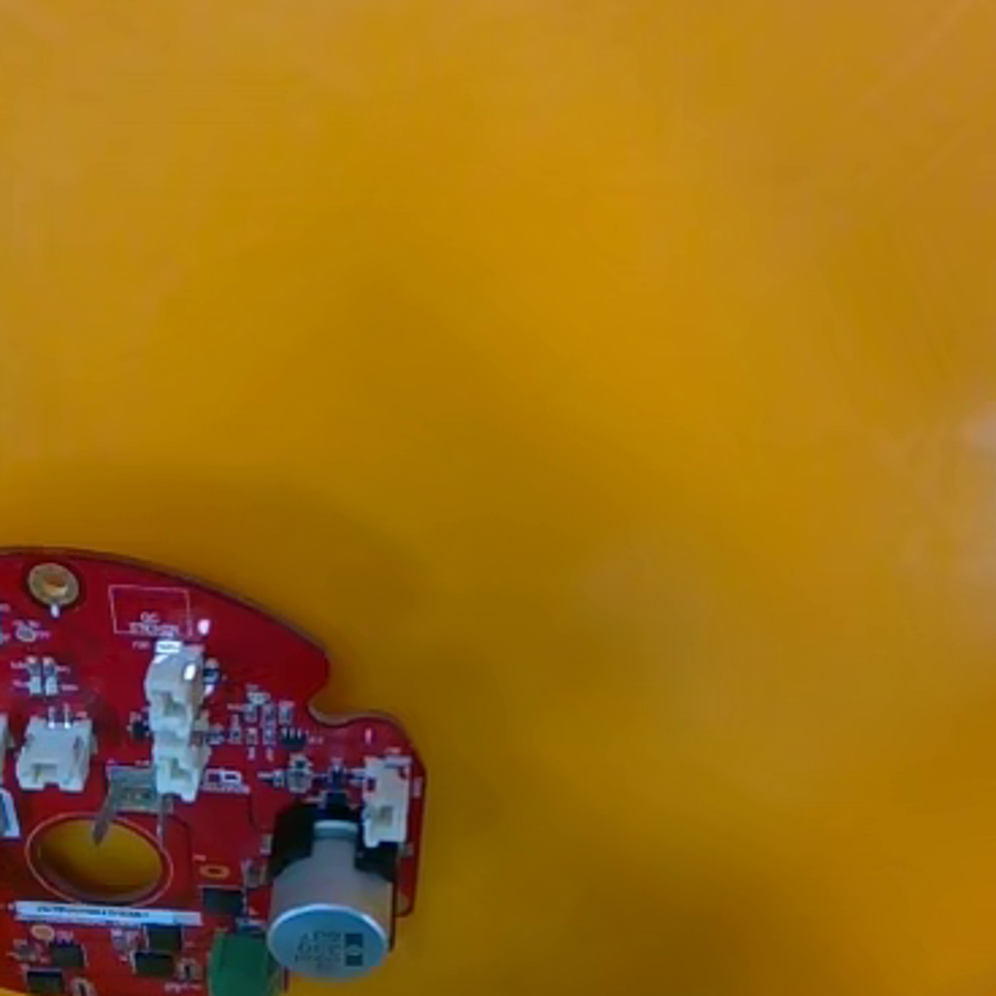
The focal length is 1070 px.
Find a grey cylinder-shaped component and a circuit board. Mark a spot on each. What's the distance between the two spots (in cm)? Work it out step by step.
Grey cylinder-shaped component: at (326, 910), depth: about 13.2 cm
Circuit board: at (9, 705), depth: about 13.5 cm
Offset in the image plane: about 4.8 cm
Depth offset = 13.5 - 13.2 = 0.3 cm
Total distance = sqrt(offset in the image plane^2 + depth offset^2) = sqrt(4.8^2 + 0.3^2) = 4.8 cm
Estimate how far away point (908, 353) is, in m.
0.126
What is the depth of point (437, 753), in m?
0.152
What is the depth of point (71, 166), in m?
0.119
